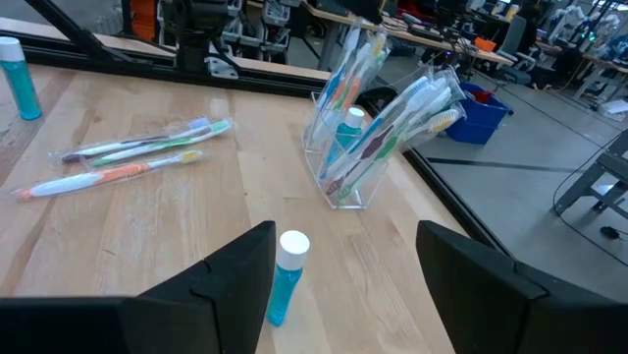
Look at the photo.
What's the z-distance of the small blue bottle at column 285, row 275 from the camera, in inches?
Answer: 9.3in
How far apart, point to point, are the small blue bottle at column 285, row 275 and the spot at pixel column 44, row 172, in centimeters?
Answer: 29.2cm
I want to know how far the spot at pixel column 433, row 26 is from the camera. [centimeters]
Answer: 278.9cm
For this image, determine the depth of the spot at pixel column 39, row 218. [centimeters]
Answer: 28.8cm
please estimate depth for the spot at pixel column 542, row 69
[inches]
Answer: 196.5in
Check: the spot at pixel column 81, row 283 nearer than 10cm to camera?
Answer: no
